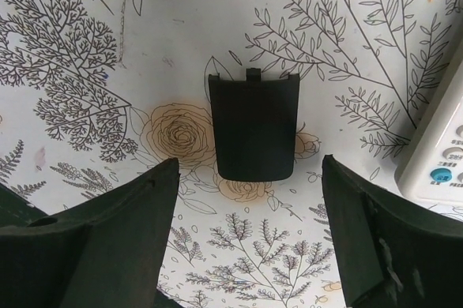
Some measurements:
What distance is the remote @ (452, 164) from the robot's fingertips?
About 87 millimeters
